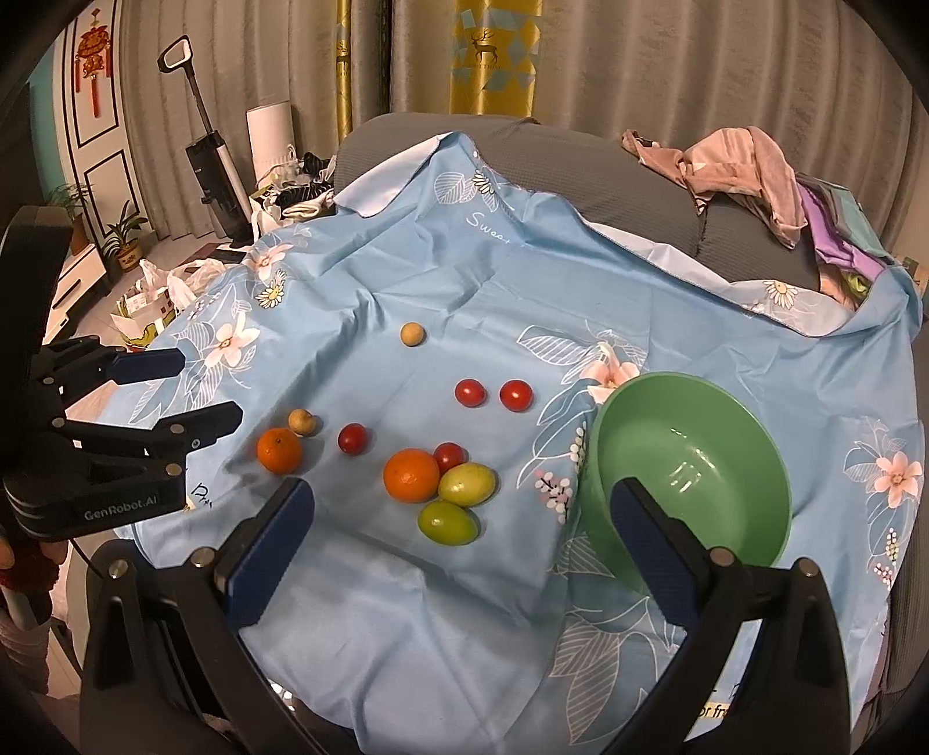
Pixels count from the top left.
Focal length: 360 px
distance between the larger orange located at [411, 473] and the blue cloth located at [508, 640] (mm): 144
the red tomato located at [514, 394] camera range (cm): 34
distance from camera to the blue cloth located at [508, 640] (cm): 18
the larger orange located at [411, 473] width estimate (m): 0.05
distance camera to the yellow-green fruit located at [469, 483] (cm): 27
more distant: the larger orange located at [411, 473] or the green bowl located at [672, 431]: green bowl
